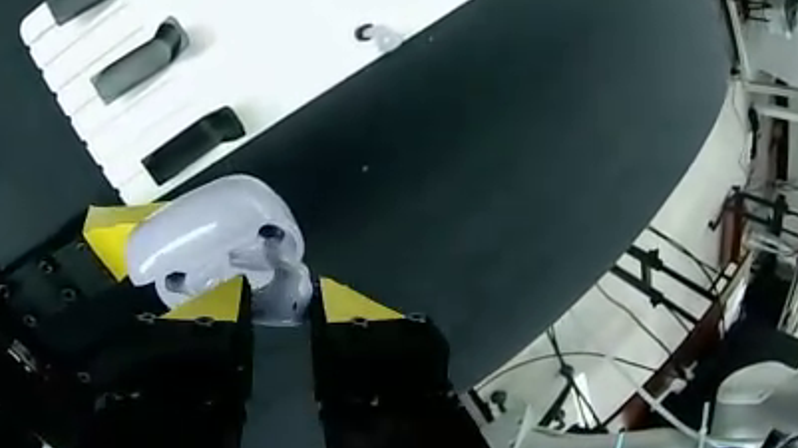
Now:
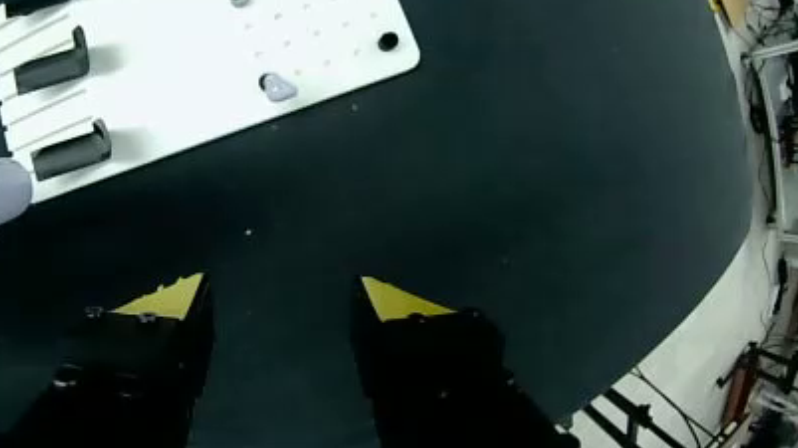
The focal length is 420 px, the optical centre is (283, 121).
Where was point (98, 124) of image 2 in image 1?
[221, 112]
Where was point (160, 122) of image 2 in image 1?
[264, 90]
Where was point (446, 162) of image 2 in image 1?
[508, 72]
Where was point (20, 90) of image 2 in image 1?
[106, 98]
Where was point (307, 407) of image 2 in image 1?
[432, 305]
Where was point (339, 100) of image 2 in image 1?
[419, 36]
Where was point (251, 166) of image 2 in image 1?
[358, 110]
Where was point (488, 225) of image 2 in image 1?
[544, 118]
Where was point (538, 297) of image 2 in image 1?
[585, 169]
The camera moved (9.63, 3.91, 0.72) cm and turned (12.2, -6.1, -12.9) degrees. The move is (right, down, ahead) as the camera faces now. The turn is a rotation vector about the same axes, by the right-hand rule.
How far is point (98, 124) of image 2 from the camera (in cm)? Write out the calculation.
Match in image 1: (221, 112)
Lens distortion: too large to triangulate
Depth ≈ 22.8 cm
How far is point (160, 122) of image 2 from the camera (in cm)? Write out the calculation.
Match in image 1: (264, 90)
Lens distortion: small
With the camera's turn undone = (264, 90) rotated by (-12.2, 6.1, 12.9) degrees = (306, 181)
Parallax in x = 306 - 160 = 146 px
Pixels from centre = 306 - 283 = 23 px
Depth = (focal length · move right - pixels from centre · move ahead) / parallax = (420 · 9.63 - 23 · 0.72) / 146 = (4044.6 - 16.56) / 146 = 4028.04 / 146 = 27.6 cm
